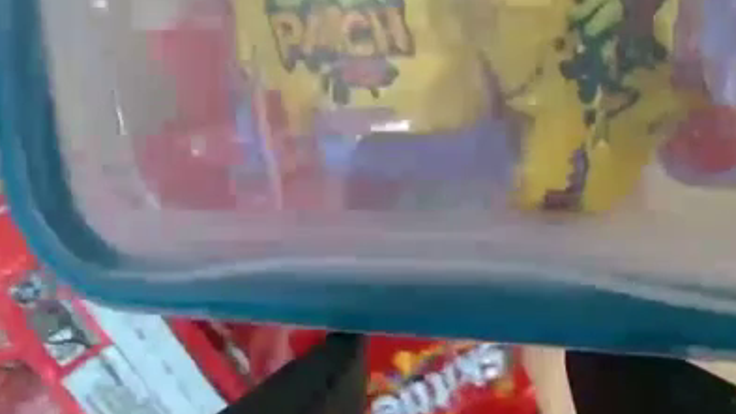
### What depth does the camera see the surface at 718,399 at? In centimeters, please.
Estimated at 7.0 cm.

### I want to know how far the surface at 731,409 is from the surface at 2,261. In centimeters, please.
Roughly 19.0 cm in a straight line.

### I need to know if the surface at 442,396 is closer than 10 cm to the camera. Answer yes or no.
no

